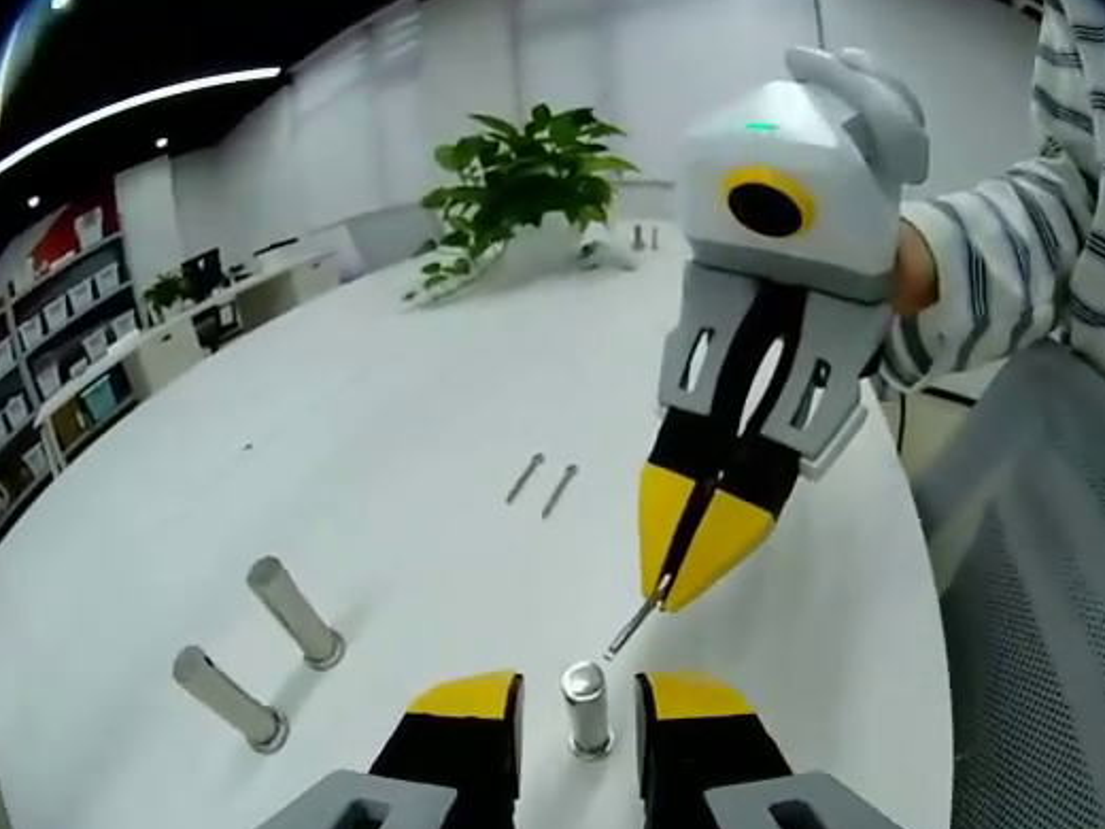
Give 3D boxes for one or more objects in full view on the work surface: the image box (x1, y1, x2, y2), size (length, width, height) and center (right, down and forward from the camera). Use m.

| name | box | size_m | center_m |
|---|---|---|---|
| silver metal cylinder | [561, 661, 614, 759] | [0.015, 0.011, 0.063] | [0.012, 0.104, 0.129] |
| silver metal cylinder | [246, 557, 344, 670] | [0.024, 0.016, 0.064] | [-0.121, 0.092, 0.172] |

